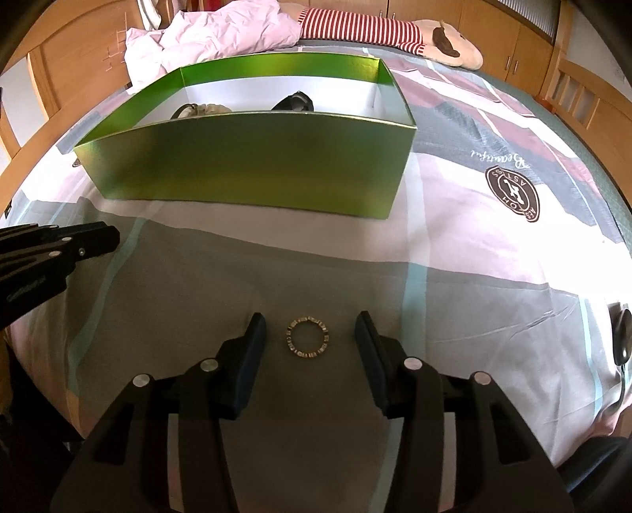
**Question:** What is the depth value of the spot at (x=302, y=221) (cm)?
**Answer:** 16.0 centimetres.

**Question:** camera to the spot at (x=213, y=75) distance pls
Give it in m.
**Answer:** 0.238 metres.

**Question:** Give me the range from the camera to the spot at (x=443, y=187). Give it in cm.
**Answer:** 18.4 centimetres.

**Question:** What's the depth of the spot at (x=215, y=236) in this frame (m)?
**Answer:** 0.153 metres.

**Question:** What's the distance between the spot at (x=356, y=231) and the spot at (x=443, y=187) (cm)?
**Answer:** 10.1 centimetres.

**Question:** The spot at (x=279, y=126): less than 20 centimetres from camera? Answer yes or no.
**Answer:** Yes.

